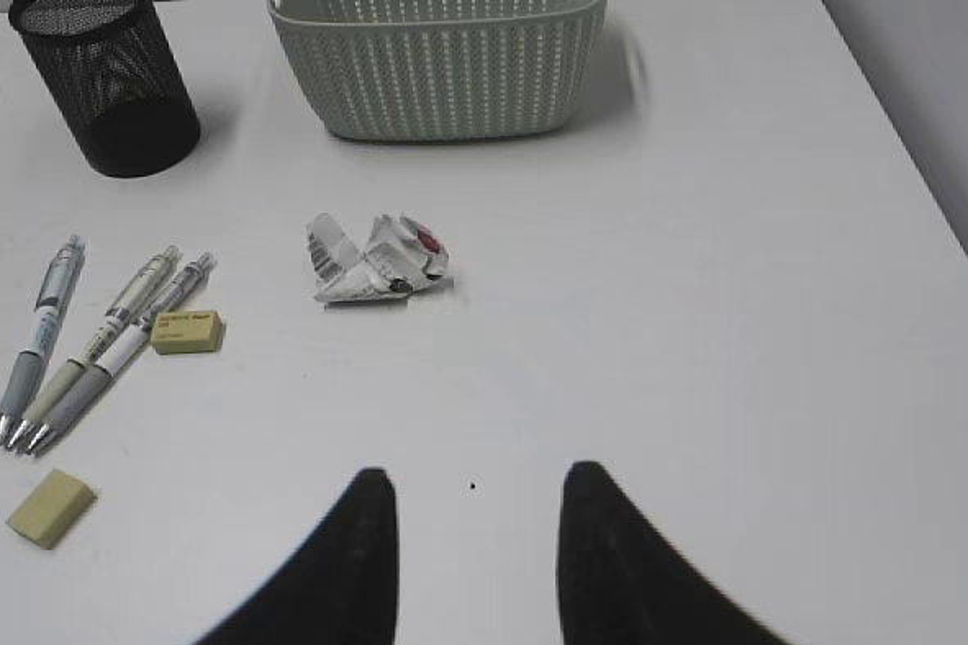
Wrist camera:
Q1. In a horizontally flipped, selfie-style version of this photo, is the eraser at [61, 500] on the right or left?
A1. right

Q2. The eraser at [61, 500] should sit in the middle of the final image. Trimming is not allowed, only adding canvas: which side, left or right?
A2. left

